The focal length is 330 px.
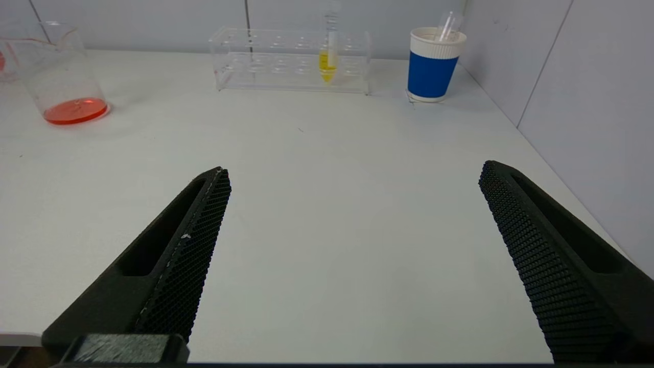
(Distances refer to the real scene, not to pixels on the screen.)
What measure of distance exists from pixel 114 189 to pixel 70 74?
7.08 inches

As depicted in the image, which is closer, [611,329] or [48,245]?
[611,329]

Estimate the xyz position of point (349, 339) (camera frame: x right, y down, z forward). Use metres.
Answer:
(0.013, 0.100, 0.219)

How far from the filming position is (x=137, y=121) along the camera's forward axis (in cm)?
43.1

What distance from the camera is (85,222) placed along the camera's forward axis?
292mm

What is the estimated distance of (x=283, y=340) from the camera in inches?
8.53

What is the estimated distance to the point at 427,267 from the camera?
0.873ft

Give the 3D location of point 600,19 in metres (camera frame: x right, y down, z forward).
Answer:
(0.256, -0.160, 0.312)

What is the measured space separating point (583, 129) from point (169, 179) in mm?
424

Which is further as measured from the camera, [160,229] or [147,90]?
[147,90]

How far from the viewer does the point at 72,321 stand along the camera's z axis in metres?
0.065

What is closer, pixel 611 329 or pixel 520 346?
pixel 611 329

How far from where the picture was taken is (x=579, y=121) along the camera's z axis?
33.8 centimetres

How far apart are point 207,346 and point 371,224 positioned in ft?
0.532

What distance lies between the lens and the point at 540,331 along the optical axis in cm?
22.7

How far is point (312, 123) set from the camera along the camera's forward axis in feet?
1.449

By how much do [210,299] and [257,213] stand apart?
91mm
